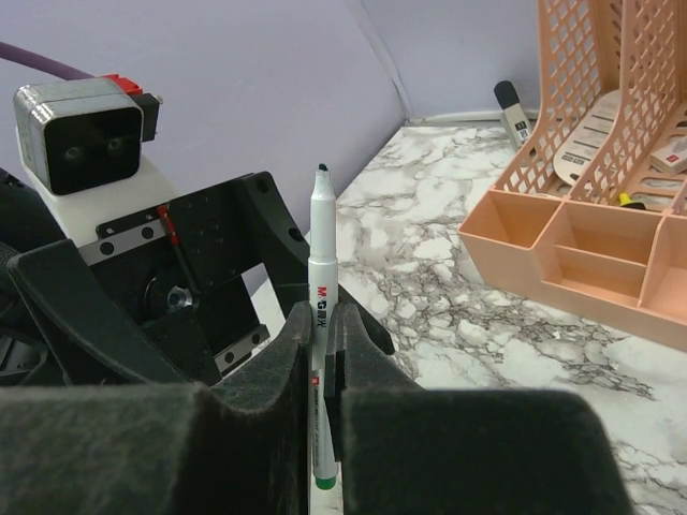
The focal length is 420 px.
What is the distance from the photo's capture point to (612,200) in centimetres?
44.5

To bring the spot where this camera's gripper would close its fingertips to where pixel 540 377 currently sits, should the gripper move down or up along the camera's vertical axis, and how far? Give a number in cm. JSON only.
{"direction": "down", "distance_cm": 8.9}

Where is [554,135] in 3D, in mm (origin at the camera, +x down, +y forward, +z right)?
(-147, 497, 247)

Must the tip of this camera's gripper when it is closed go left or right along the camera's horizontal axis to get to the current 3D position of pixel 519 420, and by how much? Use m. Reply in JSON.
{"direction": "right", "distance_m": 0.020}

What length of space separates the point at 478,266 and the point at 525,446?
0.447 m

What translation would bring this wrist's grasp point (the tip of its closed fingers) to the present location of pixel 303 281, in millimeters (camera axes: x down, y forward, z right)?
(-7, 71, -15)

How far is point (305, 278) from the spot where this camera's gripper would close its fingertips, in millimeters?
72

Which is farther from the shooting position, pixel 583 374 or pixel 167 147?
pixel 167 147

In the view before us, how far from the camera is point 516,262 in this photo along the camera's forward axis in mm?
400

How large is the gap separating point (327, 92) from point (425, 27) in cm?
19.1

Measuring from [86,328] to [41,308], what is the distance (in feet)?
0.056

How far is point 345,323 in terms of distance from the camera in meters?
0.119

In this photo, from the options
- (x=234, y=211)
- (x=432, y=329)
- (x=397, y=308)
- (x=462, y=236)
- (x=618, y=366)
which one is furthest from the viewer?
(x=397, y=308)

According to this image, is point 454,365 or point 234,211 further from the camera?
point 454,365

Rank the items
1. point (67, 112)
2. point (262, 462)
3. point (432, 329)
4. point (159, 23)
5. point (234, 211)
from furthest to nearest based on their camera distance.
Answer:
point (159, 23)
point (432, 329)
point (234, 211)
point (67, 112)
point (262, 462)

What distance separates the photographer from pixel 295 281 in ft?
0.736

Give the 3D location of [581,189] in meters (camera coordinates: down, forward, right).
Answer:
(-0.067, 0.398, 0.224)

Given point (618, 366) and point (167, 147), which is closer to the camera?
point (618, 366)

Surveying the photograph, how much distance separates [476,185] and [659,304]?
0.996 feet

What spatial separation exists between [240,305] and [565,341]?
0.307 metres

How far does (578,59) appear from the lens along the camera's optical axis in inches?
19.26

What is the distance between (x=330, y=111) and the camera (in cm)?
75.5

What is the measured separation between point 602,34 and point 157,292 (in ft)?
1.873

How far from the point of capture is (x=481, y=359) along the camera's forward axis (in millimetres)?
423

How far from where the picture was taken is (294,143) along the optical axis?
0.730 meters

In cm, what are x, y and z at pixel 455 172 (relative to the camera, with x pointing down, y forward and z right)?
(-13.4, 64.7, 16.9)

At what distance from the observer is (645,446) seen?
31.0 centimetres
